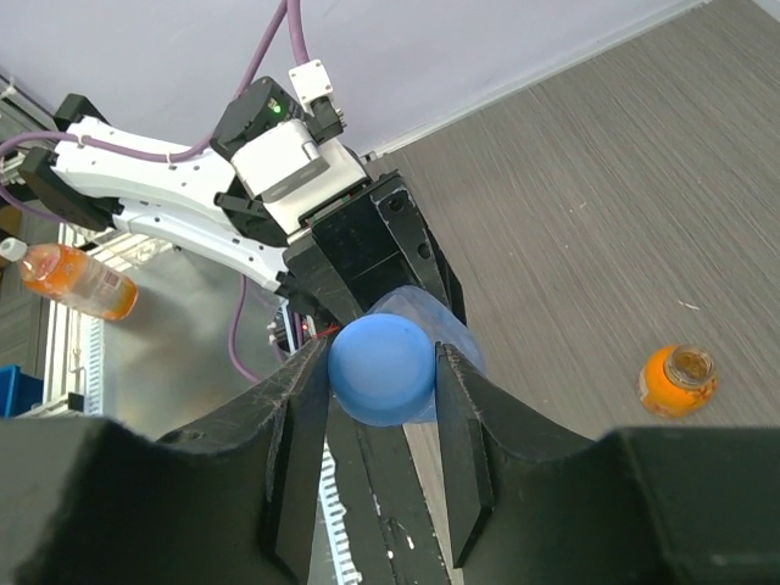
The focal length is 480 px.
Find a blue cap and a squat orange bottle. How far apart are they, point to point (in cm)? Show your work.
Blue cap: at (380, 368), depth ≈ 13.6 cm
Squat orange bottle: at (78, 279), depth ≈ 73.6 cm
Difference in the image plane ≈ 48.6 cm
Depth difference = 73.6 - 13.6 = 60.0 cm
Straight-line distance = sqrt(difference in the image plane^2 + depth difference^2) = sqrt(48.6^2 + 60.0^2) = 77.2 cm
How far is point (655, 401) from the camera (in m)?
0.49
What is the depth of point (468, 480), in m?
0.08
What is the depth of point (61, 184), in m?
0.45
